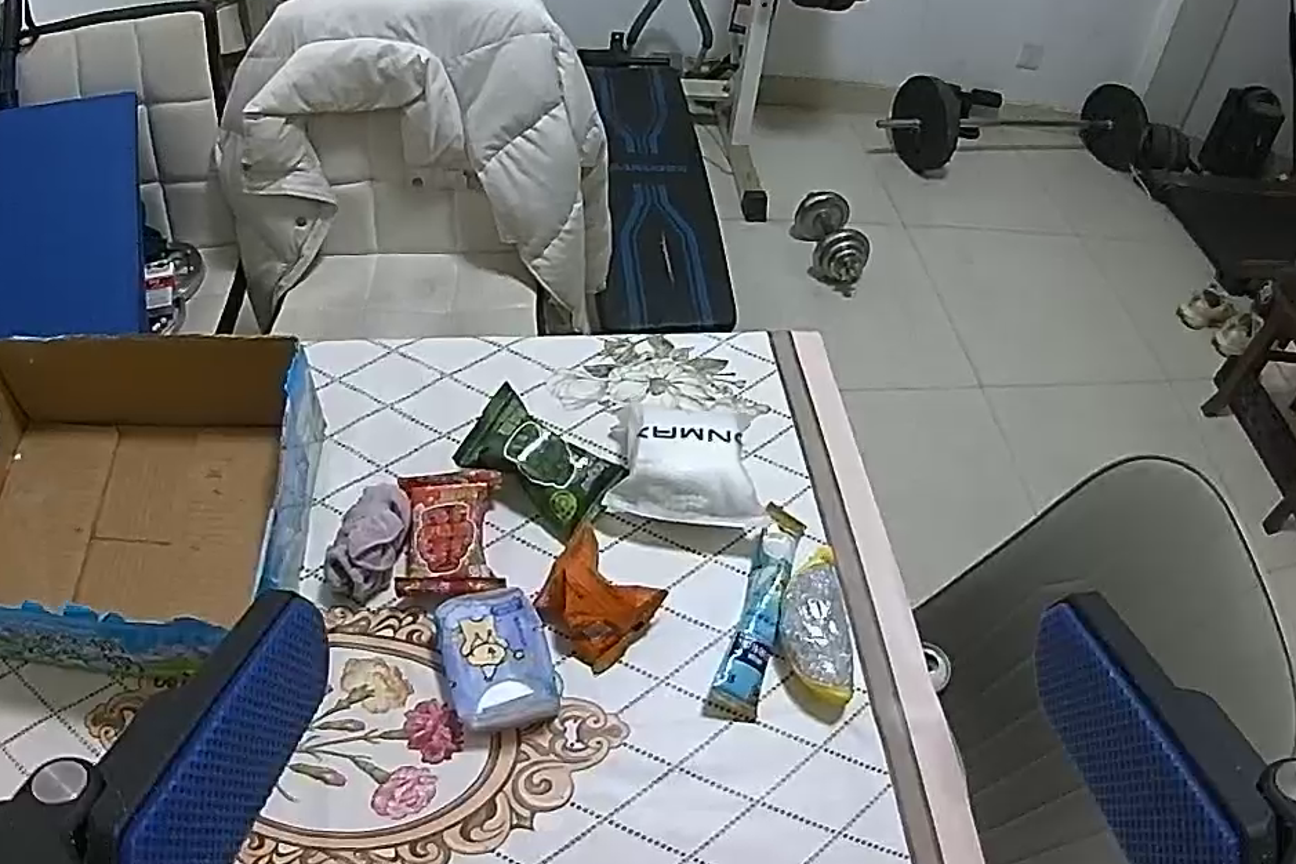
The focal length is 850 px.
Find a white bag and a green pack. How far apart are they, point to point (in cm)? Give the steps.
White bag: pixel (688, 472), depth ≈ 68.4 cm
Green pack: pixel (537, 472), depth ≈ 67.6 cm
Gap in the image plane ≈ 12.2 cm
Depth gap = 68.4 - 67.6 = 0.8 cm
Straight-line distance = √(gap in the image plane² + depth gap²) = √(12.2² + 0.8²) = 12.2 cm
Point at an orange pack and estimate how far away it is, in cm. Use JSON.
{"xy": [598, 599], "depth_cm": 59.6}
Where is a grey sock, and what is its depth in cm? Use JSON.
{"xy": [366, 538], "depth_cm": 59.4}
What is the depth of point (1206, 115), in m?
2.651
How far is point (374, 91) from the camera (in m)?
1.124
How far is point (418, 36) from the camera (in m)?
1.117
